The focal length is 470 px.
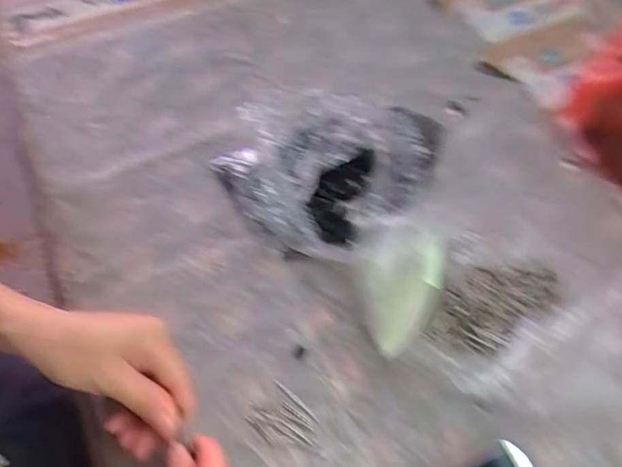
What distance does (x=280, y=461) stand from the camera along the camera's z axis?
1.030 ft

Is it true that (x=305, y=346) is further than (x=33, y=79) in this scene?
No

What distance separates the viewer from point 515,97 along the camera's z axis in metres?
0.450

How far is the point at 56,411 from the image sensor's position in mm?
372

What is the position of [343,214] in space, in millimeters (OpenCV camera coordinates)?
(27, -16, 389)

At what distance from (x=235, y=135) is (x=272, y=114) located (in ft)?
0.193

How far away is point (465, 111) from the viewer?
446 millimetres

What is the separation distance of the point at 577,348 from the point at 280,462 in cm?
19.7

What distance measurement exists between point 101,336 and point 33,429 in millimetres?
139

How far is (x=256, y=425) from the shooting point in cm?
32.4

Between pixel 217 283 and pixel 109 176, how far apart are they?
142 mm

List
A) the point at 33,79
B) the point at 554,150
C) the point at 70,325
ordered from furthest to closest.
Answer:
the point at 33,79
the point at 554,150
the point at 70,325

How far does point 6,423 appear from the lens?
13.66 inches

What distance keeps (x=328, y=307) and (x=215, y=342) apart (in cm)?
8.9

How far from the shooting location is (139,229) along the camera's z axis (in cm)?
38.7

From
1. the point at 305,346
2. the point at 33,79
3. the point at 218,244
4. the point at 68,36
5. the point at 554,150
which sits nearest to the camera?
the point at 305,346

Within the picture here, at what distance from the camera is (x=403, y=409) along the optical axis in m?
0.329

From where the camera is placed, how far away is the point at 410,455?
1.037ft

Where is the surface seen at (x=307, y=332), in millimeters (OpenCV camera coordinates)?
(-2, 76, 357)

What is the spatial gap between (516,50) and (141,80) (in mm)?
389

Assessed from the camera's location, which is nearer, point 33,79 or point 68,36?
point 33,79

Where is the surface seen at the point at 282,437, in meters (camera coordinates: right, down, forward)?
(-0.020, 0.139, 0.320)

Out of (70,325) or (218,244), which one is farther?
(218,244)
